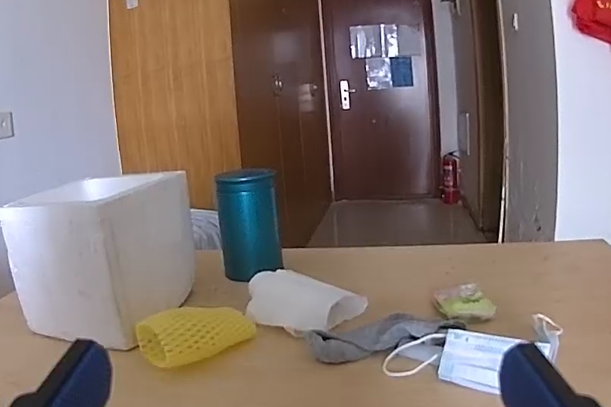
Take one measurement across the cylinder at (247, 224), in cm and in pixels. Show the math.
Physical size ≈ 7.9 cm
Edge pixels: (220, 227), (277, 222)
Size in the image = √((277 − 220)² + (227 − 222)²) = 57 px
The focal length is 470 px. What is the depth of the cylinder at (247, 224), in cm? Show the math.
Depth = focal length × physical size ÷ size in the image = 470 × 7.9 ÷ 57 = 65.1 cm
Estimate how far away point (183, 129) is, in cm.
192.7
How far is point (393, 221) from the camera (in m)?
3.619
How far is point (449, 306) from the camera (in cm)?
46.9
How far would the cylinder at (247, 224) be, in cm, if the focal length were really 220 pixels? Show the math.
Depth = focal length × physical size ÷ size in the image = 220 × 7.9 ÷ 57 = 30.5 cm
